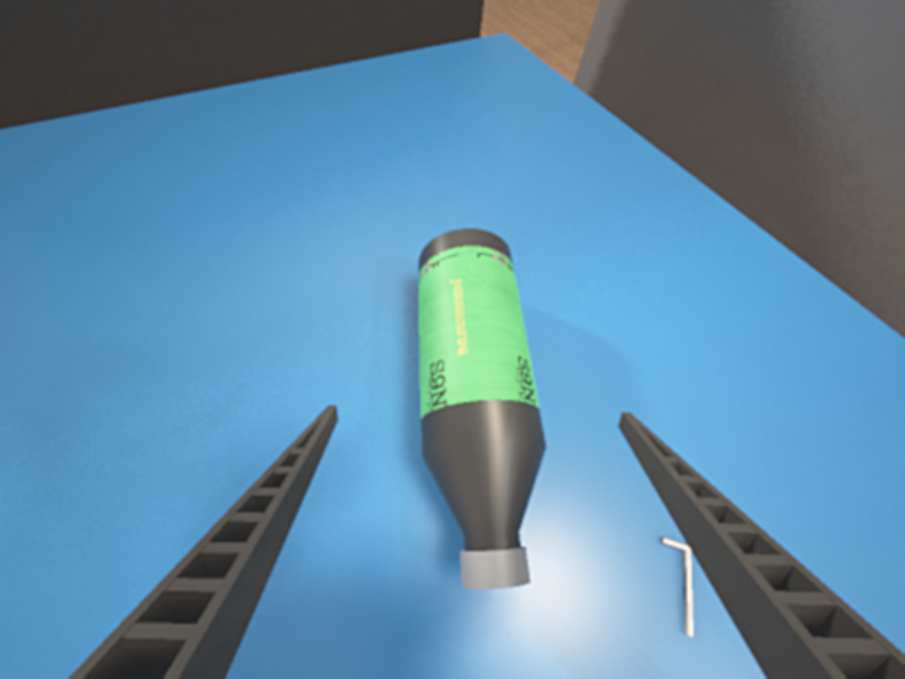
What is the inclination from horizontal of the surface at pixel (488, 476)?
28°
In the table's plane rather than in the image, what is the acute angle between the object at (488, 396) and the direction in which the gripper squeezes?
85°
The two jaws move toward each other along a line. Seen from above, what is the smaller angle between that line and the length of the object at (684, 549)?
74°
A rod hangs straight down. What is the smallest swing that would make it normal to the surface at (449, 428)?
36°
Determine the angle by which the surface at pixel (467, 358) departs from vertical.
75°
